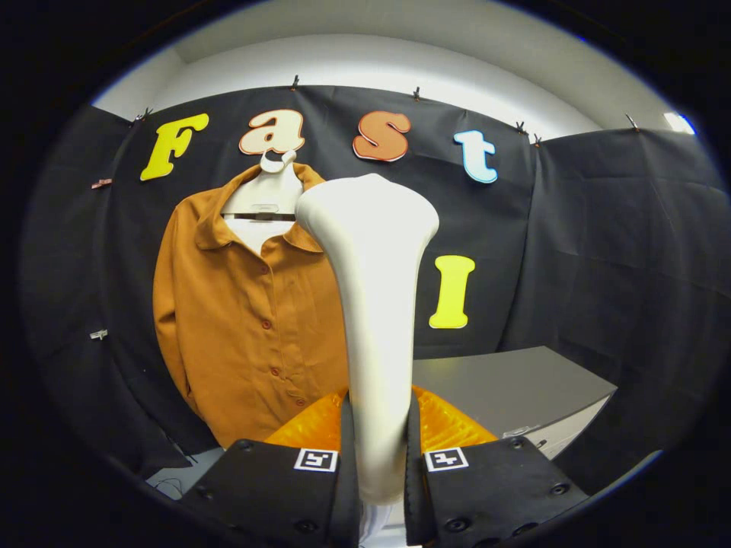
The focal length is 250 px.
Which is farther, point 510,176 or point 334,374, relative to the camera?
point 510,176

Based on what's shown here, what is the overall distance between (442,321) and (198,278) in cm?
79.2

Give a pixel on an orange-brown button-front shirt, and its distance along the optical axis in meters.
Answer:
(248, 320), 0.357 meters

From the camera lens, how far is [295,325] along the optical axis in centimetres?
36.7

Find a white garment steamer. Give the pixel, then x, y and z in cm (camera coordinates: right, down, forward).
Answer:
[374, 304], at (0.4, 1.6, 11.1)

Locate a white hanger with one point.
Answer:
[267,194]

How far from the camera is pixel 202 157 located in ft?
2.10

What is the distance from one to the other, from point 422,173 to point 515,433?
2.816ft

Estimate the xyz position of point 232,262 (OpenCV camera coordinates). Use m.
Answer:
(-0.204, -0.023, 0.344)

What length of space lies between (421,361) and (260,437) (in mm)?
400

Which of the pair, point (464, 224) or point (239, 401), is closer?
point (239, 401)

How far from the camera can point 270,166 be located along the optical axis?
1.182ft

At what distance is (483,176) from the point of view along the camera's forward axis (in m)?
0.80

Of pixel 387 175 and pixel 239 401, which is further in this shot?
pixel 387 175

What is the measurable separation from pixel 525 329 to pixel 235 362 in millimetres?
1042

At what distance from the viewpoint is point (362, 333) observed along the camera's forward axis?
11.0 cm

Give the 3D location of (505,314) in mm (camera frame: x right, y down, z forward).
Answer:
(597, 196, 931)

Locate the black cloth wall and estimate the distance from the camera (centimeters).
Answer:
[576, 244], 68.9 centimeters

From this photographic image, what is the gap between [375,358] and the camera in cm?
10.7

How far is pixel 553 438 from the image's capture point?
0.812ft

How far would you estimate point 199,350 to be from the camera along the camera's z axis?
13.34 inches
